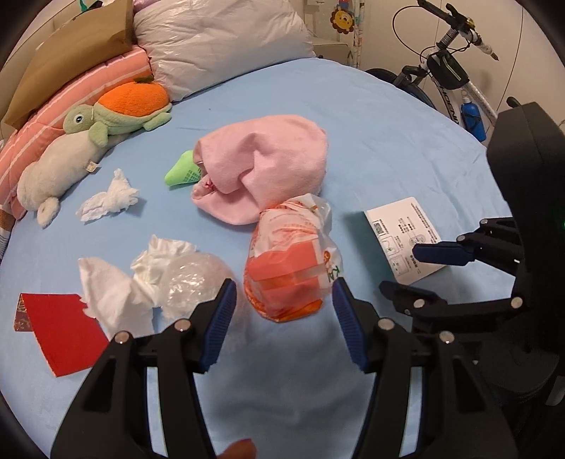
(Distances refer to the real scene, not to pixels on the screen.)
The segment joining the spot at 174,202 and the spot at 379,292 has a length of 9.2 inches.
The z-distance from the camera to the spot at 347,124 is 11.7 inches.
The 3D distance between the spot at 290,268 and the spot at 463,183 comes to 11.6 inches.
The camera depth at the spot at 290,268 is 5.0 inches.
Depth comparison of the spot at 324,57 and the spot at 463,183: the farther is the spot at 324,57.
